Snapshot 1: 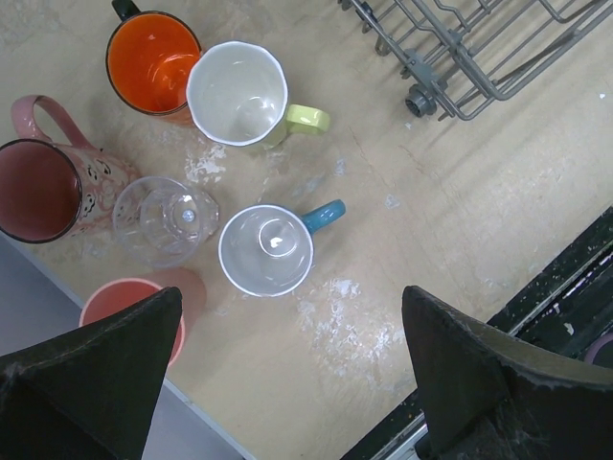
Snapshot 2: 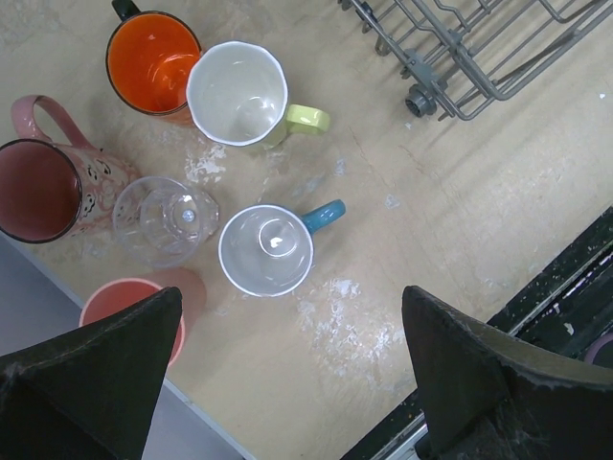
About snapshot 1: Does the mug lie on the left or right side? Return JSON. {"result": "left"}
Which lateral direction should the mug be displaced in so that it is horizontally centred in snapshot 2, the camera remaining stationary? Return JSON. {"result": "right"}
